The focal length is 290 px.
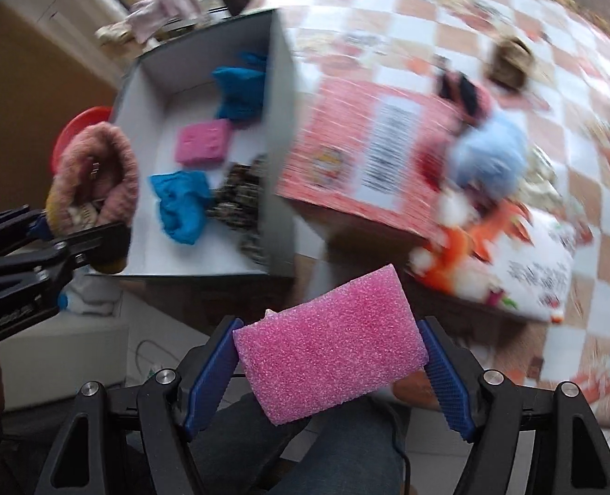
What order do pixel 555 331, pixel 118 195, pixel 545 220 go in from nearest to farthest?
pixel 118 195 < pixel 545 220 < pixel 555 331

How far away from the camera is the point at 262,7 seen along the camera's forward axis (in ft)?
1.215

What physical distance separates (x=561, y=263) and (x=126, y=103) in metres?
0.487

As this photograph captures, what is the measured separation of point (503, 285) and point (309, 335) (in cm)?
18.0

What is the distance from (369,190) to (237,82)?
24.3 centimetres

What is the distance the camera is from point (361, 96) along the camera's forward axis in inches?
5.77

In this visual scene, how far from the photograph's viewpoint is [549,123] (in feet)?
0.820

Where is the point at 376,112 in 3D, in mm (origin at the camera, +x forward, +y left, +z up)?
(143, -39, 75)

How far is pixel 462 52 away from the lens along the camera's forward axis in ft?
0.946

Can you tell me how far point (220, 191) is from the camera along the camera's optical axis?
0.285 m

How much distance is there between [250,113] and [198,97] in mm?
122

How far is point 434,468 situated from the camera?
68.6cm

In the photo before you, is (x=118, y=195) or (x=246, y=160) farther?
(x=246, y=160)

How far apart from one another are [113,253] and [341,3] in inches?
18.95

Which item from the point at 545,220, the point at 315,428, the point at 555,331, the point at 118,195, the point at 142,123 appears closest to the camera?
the point at 118,195

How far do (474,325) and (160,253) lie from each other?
0.366m

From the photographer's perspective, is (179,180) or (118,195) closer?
(118,195)

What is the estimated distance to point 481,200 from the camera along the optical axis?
202 millimetres

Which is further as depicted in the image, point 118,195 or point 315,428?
point 315,428

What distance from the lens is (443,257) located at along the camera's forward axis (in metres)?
0.203

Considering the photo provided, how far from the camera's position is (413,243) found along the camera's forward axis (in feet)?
0.499

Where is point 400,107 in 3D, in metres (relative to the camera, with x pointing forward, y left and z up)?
(0.140, -0.053, 0.079)

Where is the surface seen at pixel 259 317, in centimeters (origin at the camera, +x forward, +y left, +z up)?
(28.6, 4.8, -7.2)
